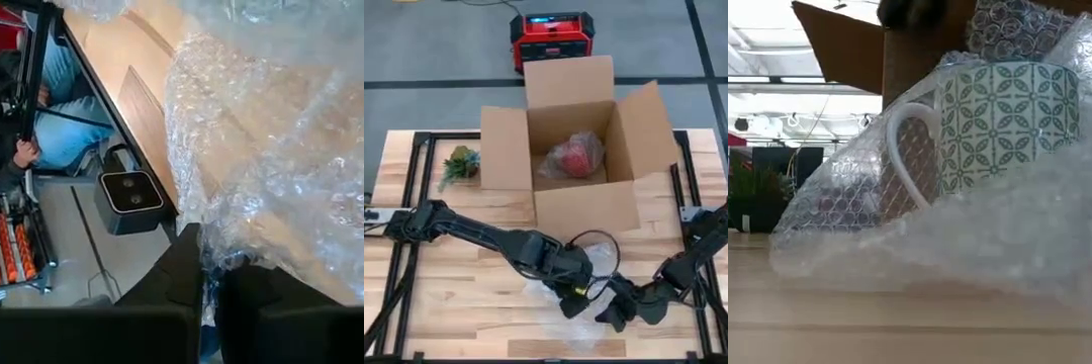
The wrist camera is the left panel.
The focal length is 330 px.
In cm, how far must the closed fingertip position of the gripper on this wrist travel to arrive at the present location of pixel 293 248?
8.1

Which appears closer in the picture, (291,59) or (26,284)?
(291,59)

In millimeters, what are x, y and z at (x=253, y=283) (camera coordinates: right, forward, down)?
(14, 66, 20)

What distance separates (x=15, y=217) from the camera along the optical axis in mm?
3318

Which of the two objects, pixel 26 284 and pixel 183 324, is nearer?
pixel 183 324

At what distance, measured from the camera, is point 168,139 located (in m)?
0.268

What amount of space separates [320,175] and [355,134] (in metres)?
0.024

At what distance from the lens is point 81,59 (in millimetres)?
433

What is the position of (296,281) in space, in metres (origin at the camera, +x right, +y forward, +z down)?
(0.023, 0.067, 0.020)

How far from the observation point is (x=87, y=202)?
235.4cm

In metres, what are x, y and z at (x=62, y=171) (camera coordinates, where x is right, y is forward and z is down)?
(-0.493, 1.340, -0.044)

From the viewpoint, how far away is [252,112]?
197 millimetres

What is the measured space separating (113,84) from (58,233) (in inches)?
111.00

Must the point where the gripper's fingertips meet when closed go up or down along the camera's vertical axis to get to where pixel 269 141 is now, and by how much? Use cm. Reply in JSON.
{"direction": "up", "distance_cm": 4.1}

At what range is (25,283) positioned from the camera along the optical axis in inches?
112.24

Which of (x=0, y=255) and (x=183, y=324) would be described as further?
(x=0, y=255)

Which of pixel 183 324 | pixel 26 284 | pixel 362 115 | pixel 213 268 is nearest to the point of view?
pixel 183 324

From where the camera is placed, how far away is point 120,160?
311 mm

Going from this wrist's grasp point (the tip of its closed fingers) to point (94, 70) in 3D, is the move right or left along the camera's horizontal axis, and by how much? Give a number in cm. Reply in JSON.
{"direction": "left", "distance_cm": 11.5}

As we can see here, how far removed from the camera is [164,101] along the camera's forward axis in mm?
276

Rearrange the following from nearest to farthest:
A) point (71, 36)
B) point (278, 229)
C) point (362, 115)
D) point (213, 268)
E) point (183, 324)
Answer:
point (183, 324), point (213, 268), point (362, 115), point (278, 229), point (71, 36)

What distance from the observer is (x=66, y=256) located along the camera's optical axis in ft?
9.044

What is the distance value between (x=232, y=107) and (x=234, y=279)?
0.156 metres

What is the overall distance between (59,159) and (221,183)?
3.749 ft

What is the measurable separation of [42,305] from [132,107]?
3.282 meters

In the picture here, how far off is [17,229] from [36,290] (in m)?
0.633

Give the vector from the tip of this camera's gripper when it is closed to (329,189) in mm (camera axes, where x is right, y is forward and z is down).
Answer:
(61, 46, -15)
